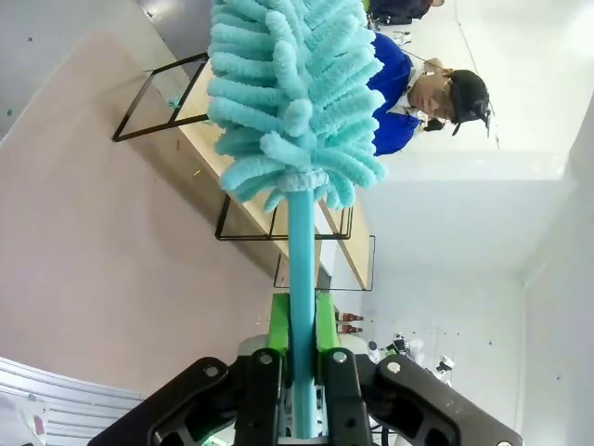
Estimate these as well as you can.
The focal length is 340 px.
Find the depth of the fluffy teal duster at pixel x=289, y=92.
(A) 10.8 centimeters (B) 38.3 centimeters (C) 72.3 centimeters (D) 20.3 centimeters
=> (A)
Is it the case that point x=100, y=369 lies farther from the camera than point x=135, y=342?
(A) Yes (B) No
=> (B)
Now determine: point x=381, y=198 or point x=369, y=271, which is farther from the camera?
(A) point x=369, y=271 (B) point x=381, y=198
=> (B)
